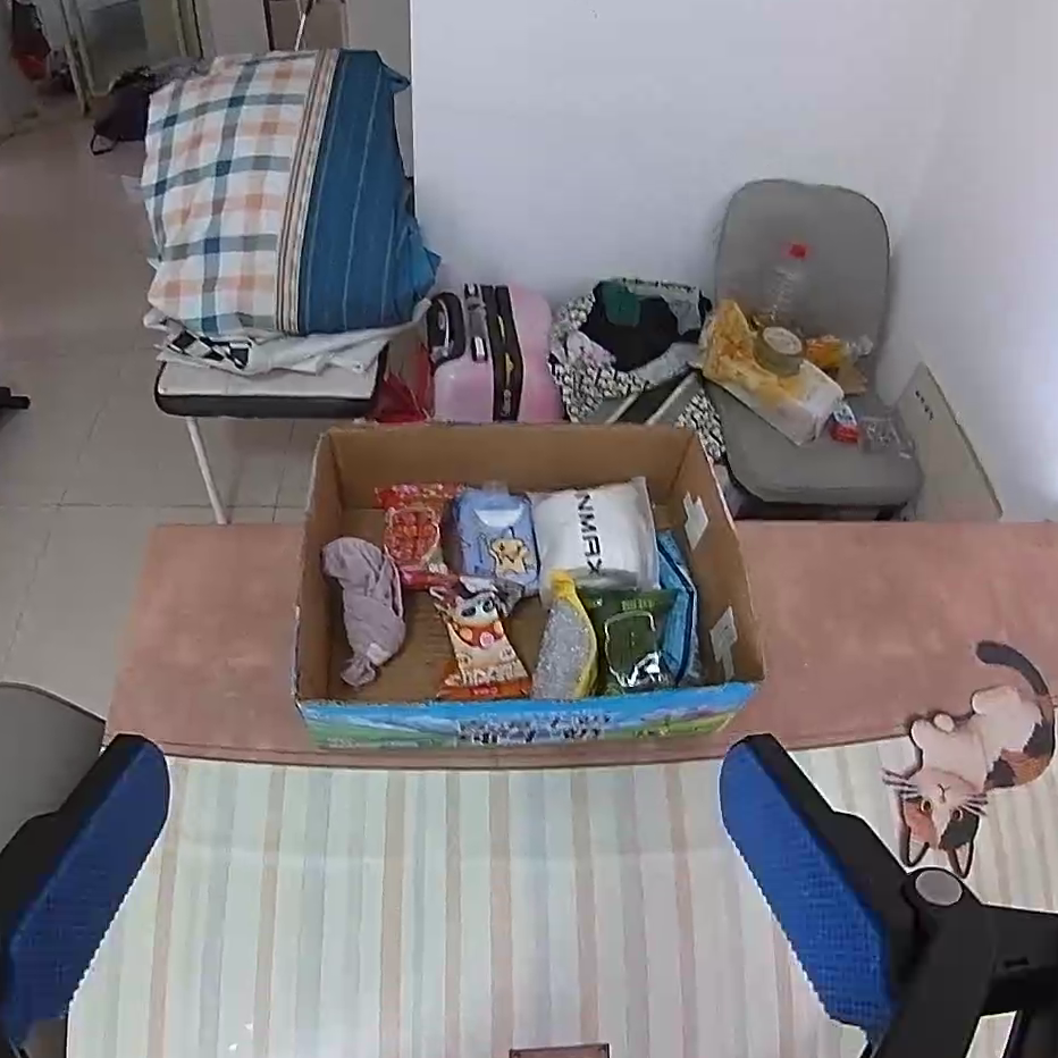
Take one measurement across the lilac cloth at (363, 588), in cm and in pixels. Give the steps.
Actual size ~ 11.0 cm
Opposite edges: (354, 538), (379, 671)
Size in the image = sqrt((379 - 354)**2 + (671 - 538)**2) = 135 px
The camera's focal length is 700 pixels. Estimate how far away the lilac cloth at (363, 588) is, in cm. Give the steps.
Distance from the camera = focal length * actual size / size in the image = 700 * 11.0 / 135 = 57.0 cm
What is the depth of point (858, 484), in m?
1.10
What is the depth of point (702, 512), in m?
0.59
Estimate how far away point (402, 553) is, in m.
0.61
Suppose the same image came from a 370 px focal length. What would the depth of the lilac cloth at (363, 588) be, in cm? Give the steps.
Distance from the camera = focal length * actual size / size in the image = 370 * 11.0 / 135 = 30.1 cm
